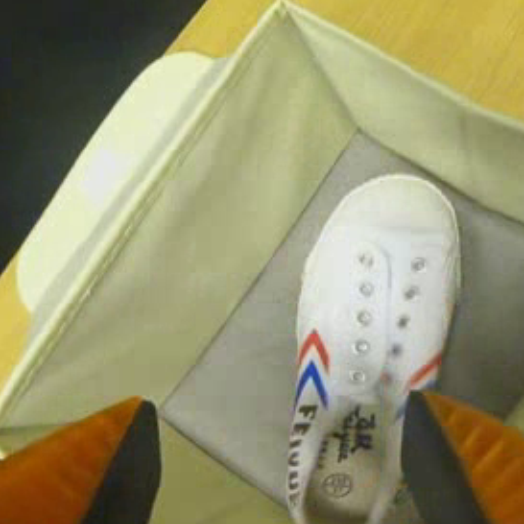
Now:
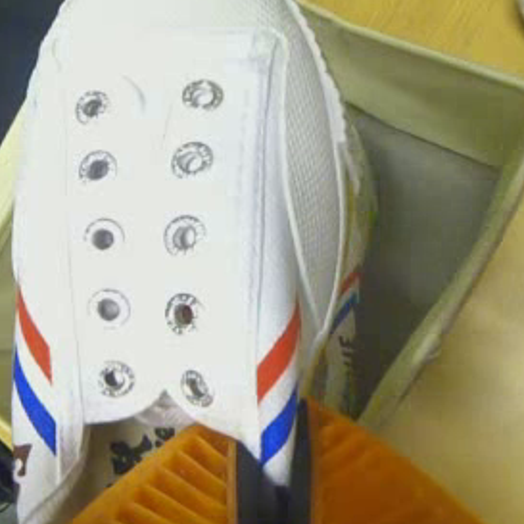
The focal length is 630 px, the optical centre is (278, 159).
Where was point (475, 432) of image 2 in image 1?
out of view
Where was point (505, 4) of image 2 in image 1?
out of view
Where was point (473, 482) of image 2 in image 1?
out of view
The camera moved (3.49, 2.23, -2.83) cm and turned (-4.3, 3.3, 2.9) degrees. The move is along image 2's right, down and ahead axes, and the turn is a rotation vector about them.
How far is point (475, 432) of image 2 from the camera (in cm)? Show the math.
Match in image 1: out of view, so can't triangulate
Estimated depth ≈ 34.3 cm
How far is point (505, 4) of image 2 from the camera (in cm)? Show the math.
Match in image 1: out of view, so can't triangulate
Estimated depth ≈ 41.7 cm
